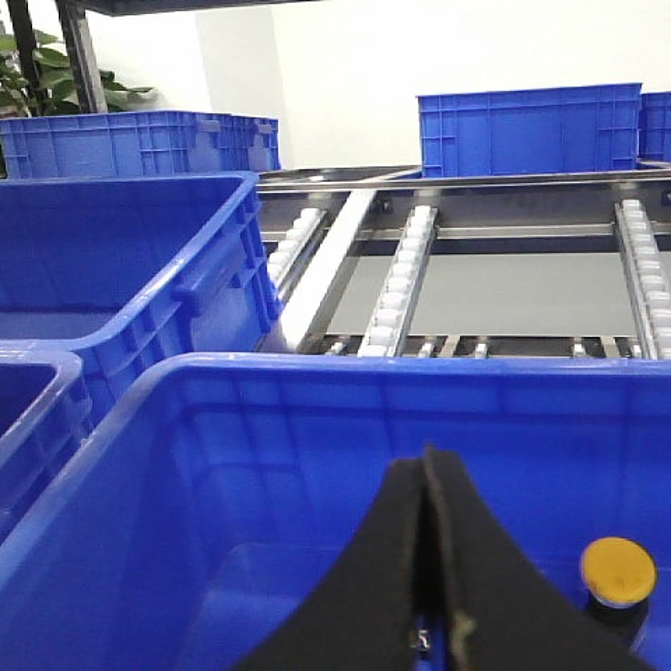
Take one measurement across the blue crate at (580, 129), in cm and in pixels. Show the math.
Real span ≈ 42.7 cm
Edges: (421, 137), (636, 126)
Span in the image = √((636 − 421)² + (137 − 126)²) = 215 px
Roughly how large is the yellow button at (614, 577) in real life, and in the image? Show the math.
Real span ≈ 3.7 cm
Edges: (603, 600), (632, 541)
Span in the image = √((632 − 603)² + (600 − 541)²) = 66 px
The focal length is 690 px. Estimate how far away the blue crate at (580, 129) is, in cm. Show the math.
Depth = focal length × real span / span in the image = 690 × 42.7 / 215 = 137.0 cm
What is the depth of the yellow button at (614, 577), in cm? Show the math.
Depth = focal length × real span / span in the image = 690 × 3.7 / 66 = 38.7 cm
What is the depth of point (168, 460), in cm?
42.4
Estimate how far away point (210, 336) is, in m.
0.608
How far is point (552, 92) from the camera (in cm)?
136.4
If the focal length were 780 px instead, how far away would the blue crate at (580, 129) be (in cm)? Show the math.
Depth = focal length × real span / span in the image = 780 × 42.7 / 215 = 154.9 cm
